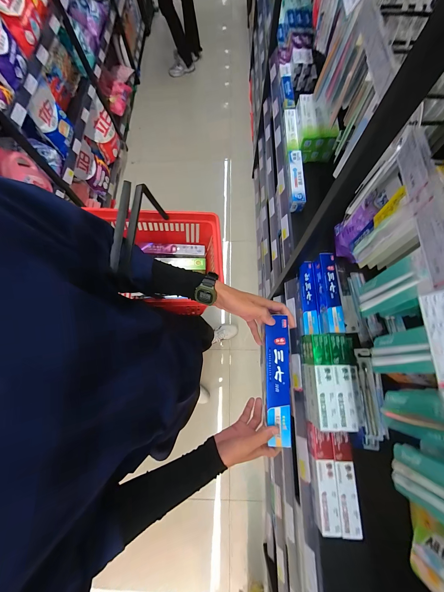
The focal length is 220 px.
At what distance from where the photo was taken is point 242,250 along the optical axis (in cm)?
184.1

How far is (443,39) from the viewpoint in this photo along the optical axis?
8.61 inches

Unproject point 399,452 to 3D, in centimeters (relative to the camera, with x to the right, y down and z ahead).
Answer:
(30.5, 26.8, 38.2)

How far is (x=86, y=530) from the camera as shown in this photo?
276 mm

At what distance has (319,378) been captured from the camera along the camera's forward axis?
55.3 cm

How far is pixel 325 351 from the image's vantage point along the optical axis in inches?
22.59

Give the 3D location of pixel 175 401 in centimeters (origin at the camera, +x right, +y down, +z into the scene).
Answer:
(-9.9, 22.4, 47.2)

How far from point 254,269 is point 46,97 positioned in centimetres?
158.8

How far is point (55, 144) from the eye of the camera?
1.189 m

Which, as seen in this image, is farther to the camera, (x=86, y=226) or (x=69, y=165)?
(x=69, y=165)

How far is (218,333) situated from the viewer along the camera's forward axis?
4.606 ft

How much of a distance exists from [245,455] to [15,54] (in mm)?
1685

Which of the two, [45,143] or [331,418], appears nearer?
[331,418]

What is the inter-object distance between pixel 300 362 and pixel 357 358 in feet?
0.526

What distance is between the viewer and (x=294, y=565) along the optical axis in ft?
2.232

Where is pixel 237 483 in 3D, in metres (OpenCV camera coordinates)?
(0.091, 1.077, 1.274)

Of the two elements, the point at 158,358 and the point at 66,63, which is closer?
the point at 158,358

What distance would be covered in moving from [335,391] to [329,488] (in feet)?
0.752

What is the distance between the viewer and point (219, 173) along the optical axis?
1.955 meters

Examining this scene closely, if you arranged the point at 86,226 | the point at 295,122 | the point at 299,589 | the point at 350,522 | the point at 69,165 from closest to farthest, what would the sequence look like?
the point at 86,226 → the point at 350,522 → the point at 299,589 → the point at 295,122 → the point at 69,165

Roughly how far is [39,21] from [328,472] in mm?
2064

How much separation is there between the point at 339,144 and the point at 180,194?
5.504ft

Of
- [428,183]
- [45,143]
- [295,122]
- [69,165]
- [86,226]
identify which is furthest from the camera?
[69,165]
